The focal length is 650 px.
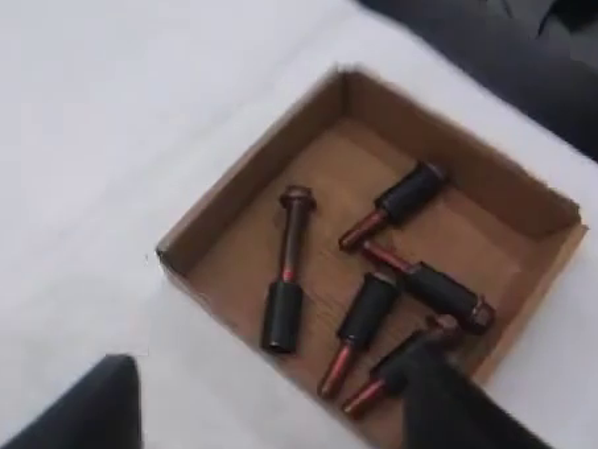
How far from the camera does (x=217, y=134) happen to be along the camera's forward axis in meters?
0.39

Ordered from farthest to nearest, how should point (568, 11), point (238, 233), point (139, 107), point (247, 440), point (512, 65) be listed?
point (568, 11) > point (512, 65) > point (139, 107) > point (238, 233) > point (247, 440)

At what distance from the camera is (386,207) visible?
361 mm

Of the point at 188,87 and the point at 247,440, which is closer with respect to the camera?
the point at 247,440

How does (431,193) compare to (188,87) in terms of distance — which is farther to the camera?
(188,87)

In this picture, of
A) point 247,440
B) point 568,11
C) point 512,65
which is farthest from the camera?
point 568,11

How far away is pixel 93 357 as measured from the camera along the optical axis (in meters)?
0.33

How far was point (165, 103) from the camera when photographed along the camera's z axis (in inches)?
15.73

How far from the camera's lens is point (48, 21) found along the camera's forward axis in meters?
0.42

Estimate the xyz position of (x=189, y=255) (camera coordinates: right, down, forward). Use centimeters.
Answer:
(-5.7, 1.6, 33.6)

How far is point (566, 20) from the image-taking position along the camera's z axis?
1.41 m

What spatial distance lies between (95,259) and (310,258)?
0.390 feet

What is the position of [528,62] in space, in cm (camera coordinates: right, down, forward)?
(15.1, -10.7, 43.6)

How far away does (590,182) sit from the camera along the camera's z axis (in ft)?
1.31

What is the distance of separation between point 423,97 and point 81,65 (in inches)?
8.57

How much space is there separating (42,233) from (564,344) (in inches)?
11.45

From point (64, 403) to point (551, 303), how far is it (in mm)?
322

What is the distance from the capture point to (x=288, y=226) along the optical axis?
1.178ft

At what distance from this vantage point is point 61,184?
0.37 metres

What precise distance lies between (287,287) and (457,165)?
12.2 centimetres

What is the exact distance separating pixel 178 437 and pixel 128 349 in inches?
2.05

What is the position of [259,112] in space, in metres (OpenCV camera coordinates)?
(-0.025, -0.069, 0.401)

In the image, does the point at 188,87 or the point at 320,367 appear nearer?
the point at 320,367
